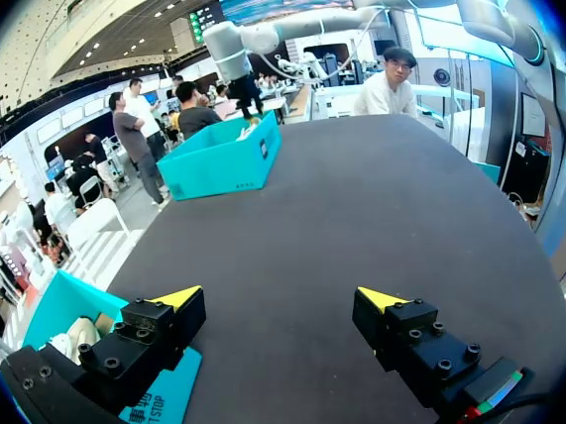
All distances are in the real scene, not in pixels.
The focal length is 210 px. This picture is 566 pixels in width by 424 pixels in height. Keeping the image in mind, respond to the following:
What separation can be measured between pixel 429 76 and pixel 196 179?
16.581 ft

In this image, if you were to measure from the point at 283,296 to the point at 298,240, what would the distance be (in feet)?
0.374

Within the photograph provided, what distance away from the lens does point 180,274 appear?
1.157 ft

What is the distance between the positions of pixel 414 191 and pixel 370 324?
1.347 feet

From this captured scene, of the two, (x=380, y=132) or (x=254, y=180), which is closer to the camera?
(x=254, y=180)

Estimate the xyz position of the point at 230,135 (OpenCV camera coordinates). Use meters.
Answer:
(-0.220, -0.323, 0.823)

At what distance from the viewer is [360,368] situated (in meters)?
0.176

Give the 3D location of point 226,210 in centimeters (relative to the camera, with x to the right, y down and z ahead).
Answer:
(-13.6, -0.3, 49.5)

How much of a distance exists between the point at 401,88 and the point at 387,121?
0.527 m

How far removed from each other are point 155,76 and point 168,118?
3.279 meters

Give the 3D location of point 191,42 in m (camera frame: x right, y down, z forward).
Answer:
(-3.460, -6.500, 5.460)

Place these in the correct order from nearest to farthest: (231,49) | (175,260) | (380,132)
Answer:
(175,260)
(231,49)
(380,132)

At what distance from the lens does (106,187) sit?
3.247 metres

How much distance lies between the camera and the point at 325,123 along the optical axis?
92.6 cm

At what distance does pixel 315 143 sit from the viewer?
727mm

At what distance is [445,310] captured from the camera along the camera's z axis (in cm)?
19.1

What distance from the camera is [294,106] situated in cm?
295.6

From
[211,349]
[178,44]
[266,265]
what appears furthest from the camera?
[178,44]

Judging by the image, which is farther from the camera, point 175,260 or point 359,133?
point 359,133

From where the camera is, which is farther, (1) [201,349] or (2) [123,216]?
(2) [123,216]

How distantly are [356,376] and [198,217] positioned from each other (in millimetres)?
474

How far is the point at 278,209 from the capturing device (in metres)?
0.452

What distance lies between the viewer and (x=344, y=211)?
400 millimetres
